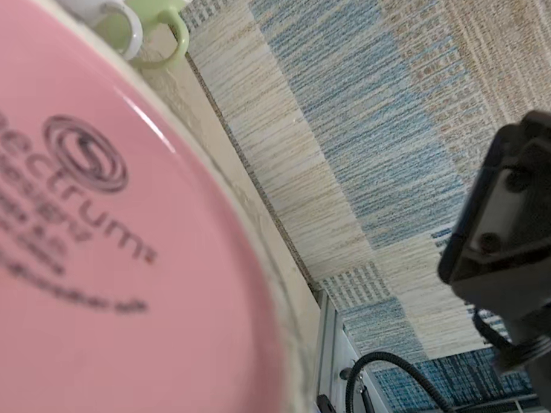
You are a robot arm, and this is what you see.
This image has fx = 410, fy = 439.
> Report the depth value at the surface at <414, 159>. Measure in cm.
about 61.7 centimeters
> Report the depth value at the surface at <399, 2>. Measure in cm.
about 55.3 centimeters
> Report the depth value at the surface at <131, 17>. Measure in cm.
about 26.6 centimeters
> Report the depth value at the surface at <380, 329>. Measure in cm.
about 72.7 centimeters
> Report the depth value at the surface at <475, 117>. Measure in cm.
about 58.6 centimeters
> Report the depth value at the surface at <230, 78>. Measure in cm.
about 62.5 centimeters
